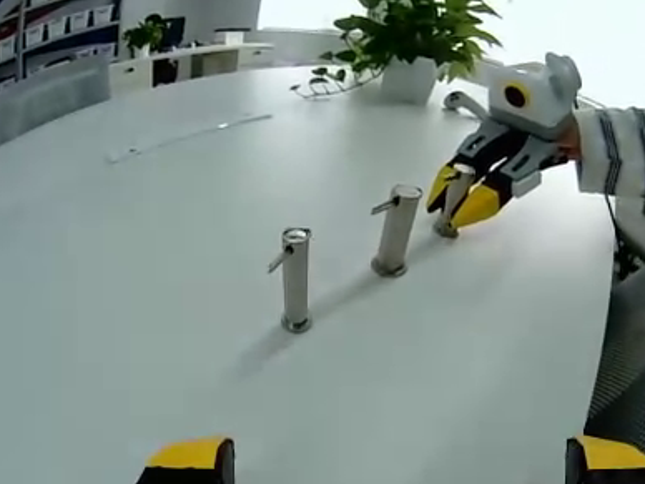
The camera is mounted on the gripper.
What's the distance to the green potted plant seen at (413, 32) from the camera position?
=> approximately 69.9 centimetres
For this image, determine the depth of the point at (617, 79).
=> approximately 145.9 centimetres
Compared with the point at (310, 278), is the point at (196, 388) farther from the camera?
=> nope
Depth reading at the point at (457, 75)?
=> approximately 88.3 centimetres
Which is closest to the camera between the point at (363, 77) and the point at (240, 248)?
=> the point at (240, 248)
